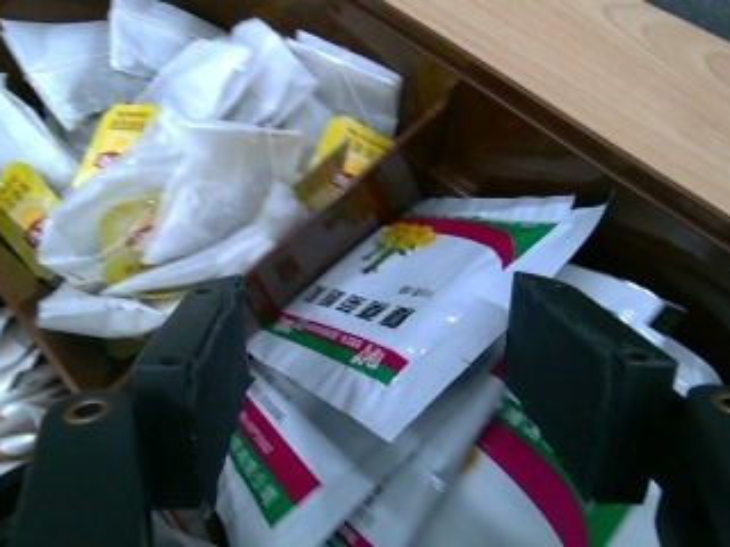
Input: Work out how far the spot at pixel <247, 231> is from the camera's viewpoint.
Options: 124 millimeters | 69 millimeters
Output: 124 millimeters
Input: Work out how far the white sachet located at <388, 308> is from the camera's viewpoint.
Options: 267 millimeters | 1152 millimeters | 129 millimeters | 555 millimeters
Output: 129 millimeters
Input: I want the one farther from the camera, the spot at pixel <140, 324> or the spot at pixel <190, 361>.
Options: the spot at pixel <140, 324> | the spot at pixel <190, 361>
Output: the spot at pixel <140, 324>
